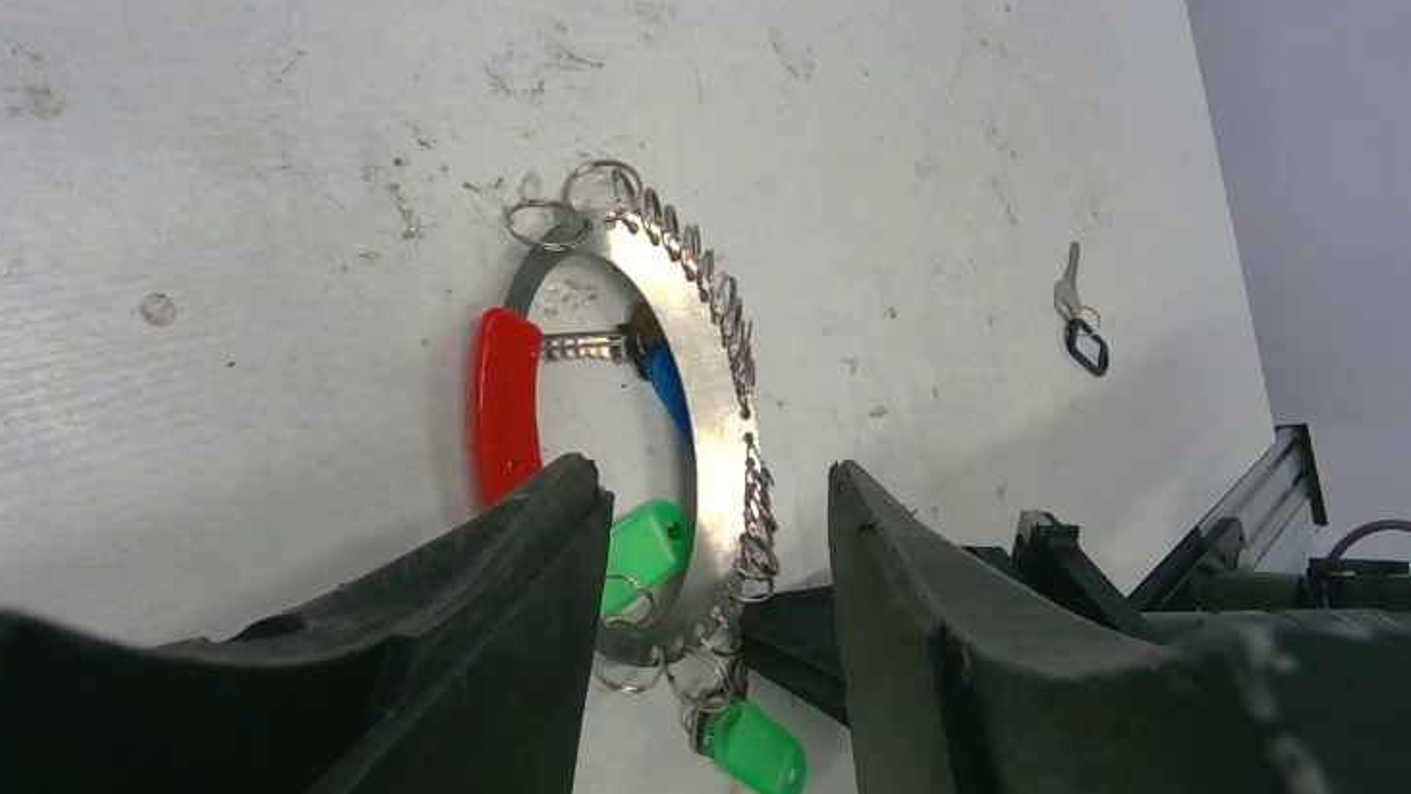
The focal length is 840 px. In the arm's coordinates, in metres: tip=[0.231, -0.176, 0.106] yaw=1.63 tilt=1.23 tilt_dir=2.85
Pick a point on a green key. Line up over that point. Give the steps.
Green key: pixel (753, 748)
Where the gripper would land: (467, 494)
Offset right in the picture ≈ 0.105 m
Offset up in the picture ≈ -0.078 m
Picture right, in the arm's axes = (cos(yaw), sin(yaw)) = (cos(1.63), sin(1.63)) = (-0.059, 0.998)
Picture up, in the arm's axes = (-sin(yaw), cos(yaw)) = (-0.998, -0.059)
Move = offset right * picture right + offset up * picture up = 0.105 * (-0.059, 0.998) + (-0.078) * (-0.998, -0.059) = (0.072, 0.109) m
New position = tip + move = (0.231, -0.176) + (0.072, 0.109) = (0.303, -0.067) m
Length of the move = sqrt(0.072^2 + 0.109^2) = 0.131 m
Lined up before moving (within 0.02 m)? 0.131 >= 0.02, so no
